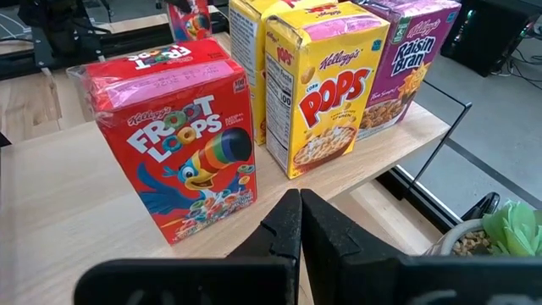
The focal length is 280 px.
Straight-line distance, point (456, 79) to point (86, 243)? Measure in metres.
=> 2.620 m
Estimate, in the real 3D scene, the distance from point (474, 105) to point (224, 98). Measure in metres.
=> 2.347 m
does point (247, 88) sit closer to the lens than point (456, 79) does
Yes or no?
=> yes
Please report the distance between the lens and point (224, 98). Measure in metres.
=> 0.136 m
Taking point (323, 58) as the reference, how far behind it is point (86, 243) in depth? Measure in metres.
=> 0.027 m
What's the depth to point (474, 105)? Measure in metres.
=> 1.950 m
